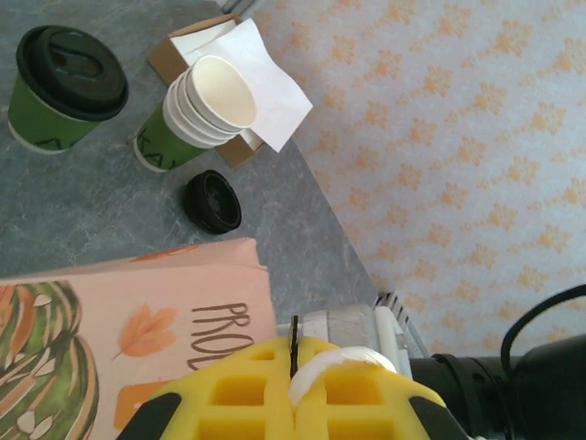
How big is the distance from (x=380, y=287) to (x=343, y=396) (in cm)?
84.5

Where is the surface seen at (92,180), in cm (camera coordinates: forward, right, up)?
(41.2, -22.5, 4.7)

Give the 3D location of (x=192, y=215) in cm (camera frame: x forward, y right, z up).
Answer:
(48.3, -12.8, 0.7)

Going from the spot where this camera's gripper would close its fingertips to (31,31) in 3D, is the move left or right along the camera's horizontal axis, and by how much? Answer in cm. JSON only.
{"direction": "left", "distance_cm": 21.6}

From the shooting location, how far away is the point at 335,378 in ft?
0.235

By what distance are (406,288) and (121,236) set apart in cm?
65.5

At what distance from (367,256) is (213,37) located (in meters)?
0.566

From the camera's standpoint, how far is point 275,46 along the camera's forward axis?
29.92 inches

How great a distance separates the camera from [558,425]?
5.32 inches

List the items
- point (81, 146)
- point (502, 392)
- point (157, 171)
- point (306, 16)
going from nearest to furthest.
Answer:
1. point (502, 392)
2. point (81, 146)
3. point (157, 171)
4. point (306, 16)

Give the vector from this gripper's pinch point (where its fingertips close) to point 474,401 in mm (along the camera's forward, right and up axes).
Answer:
(74, 86, -50)

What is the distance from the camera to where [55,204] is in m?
0.374

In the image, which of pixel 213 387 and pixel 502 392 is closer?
pixel 213 387

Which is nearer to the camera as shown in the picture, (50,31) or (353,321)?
(353,321)

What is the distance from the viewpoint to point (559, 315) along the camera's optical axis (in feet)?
2.211

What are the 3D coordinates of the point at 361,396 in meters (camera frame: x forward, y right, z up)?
(0.073, 0.015, -0.036)

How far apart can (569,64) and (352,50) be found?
352 millimetres

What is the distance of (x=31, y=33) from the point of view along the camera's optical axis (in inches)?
11.74

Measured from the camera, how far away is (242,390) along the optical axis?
0.073 meters

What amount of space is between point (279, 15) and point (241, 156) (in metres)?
0.360

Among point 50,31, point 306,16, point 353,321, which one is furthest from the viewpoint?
point 306,16

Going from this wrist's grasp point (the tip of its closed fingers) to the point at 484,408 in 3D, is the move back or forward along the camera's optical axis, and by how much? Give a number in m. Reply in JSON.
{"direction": "forward", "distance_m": 0.078}

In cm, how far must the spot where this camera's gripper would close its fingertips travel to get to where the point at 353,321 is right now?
3.2

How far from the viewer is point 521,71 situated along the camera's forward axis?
58.0 centimetres

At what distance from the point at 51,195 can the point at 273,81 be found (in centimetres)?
43.4

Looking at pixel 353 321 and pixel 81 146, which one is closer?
pixel 353 321

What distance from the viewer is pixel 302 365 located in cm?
7.3
